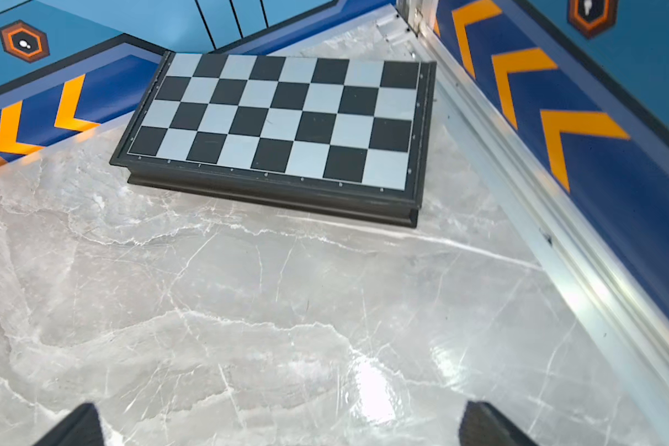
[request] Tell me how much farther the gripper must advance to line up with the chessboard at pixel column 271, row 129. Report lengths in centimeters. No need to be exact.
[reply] About 31 centimeters, forward only.
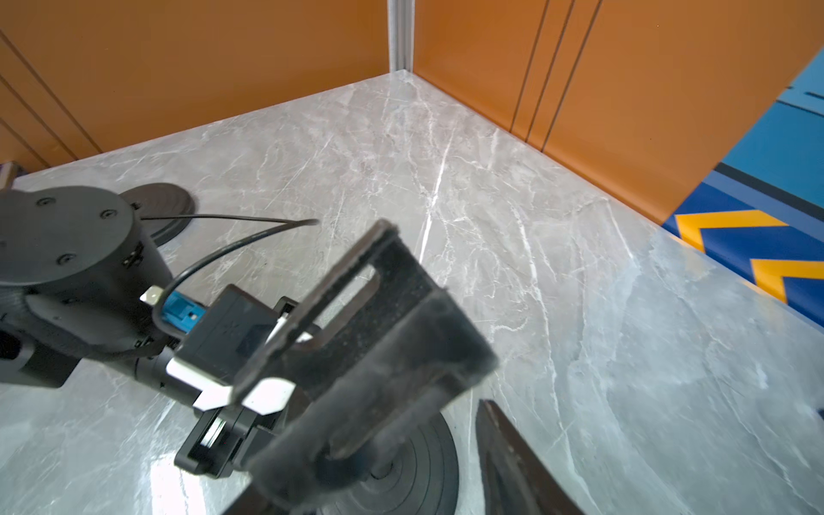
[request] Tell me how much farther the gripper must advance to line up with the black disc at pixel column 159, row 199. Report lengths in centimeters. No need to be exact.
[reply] About 30 centimeters, forward only.
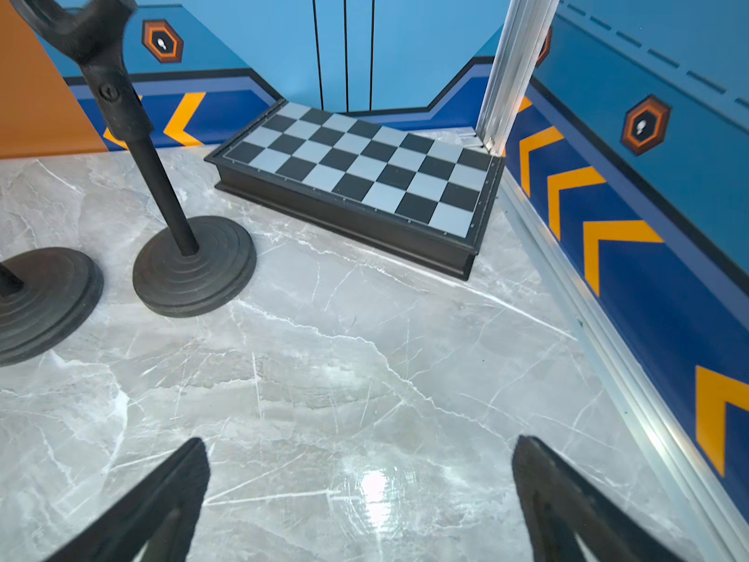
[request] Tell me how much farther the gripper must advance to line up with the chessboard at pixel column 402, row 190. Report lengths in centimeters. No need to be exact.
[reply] About 27 centimeters, forward only.
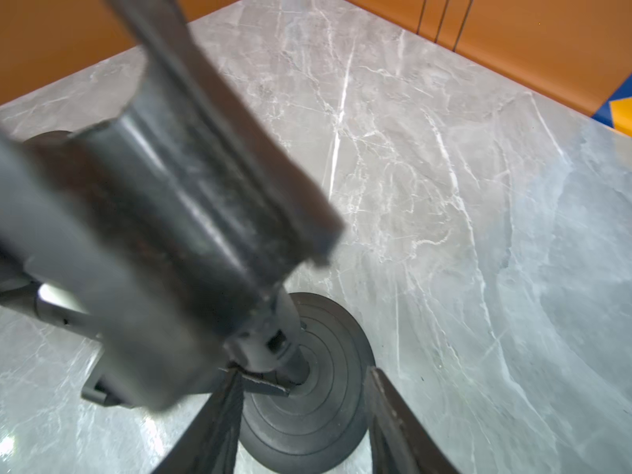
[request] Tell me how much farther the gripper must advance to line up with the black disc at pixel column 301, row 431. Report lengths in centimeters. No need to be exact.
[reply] About 4 centimeters, forward only.
